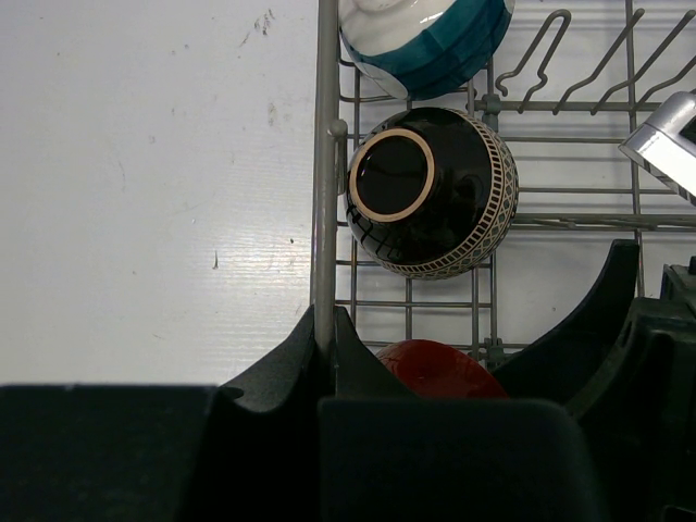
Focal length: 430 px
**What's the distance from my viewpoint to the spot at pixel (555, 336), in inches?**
8.6 inches.

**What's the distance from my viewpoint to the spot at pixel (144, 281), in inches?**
13.8 inches.

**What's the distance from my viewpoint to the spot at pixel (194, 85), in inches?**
14.4 inches.

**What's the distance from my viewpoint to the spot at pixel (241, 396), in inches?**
2.8 inches.

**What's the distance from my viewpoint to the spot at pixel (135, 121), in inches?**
14.3 inches.

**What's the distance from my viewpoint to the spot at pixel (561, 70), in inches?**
13.9 inches.

